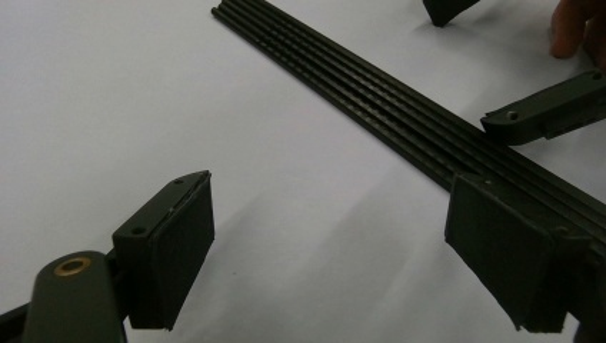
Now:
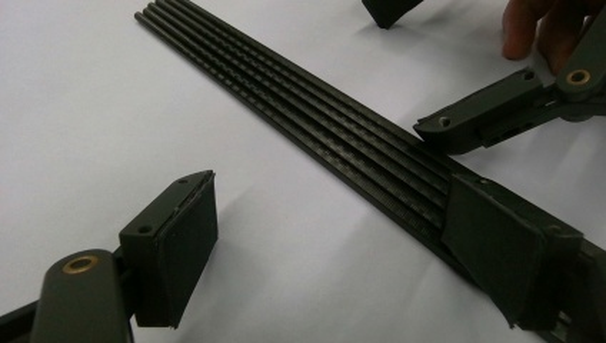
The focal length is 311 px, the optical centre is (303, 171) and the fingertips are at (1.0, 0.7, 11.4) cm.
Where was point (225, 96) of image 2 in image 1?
[290, 83]
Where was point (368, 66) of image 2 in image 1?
[427, 62]
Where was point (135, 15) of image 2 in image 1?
[211, 10]
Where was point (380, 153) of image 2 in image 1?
[446, 142]
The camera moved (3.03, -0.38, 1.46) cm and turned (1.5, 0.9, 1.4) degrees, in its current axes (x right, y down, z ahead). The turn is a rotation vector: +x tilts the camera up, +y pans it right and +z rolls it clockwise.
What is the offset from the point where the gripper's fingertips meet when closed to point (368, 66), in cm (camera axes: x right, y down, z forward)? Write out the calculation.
Same point in image 1: (427, 62)
Lens distortion: small
Corrected for the turn = (427, 62) rotated by (-1.5, -0.9, -1.4) degrees = (418, 69)
Disparity in x = 418 - 368 = 50 px
Pixels from centre = 418 - 303 = 115 px
Depth = (focal length * move right - pixels from centre * move ahead) / disparity = (311 * 3.03 - 115 * 1.46) / 50 = (942.33 - 167.9) / 50 = 774.43 / 50 = 15.5 cm
Right of the camera = (x - centre x) * depth / focal length = (368 - 303) * 15.5 / 311 = 3.2 cm
Down from the camera = (y - centre y) * depth / focal length = (66 - 171) * 15.5 / 311 = -5.2 cm
From the fingertips = (right, down, depth) - fingertips = (3.2, -5.2, 15.5) - (1.0, 0.7, 11.4) = (2.2, -5.9, 4.1) cm
If I closed now, would that point be between the fingertips? no
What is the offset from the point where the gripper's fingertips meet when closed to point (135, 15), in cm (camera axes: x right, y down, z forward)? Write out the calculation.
Same point in image 1: (211, 10)
Lens distortion: small
Corrected for the turn = (211, 10) rotated by (-1.5, -0.9, -1.4) degrees = (203, 22)
Disparity in x = 203 - 135 = 68 px
Pixels from centre = 203 - 303 = -100 px
Depth = (focal length * move right - pixels from centre * move ahead) / disparity = (311 * 3.03 - (-100) * 1.46) / 68 = (942.33 - (-146)) / 68 = 1088.33 / 68 = 16.0 cm
Right of the camera: about -8.7 cm
Down from the camera: about -8.2 cm
From the fingertips = (right, down, depth) - fingertips = (-8.7, -8.2, 16.0) - (1.0, 0.7, 11.4) = (-9.7, -8.9, 4.6) cm
If I closed now, would that point be between the fingertips? no
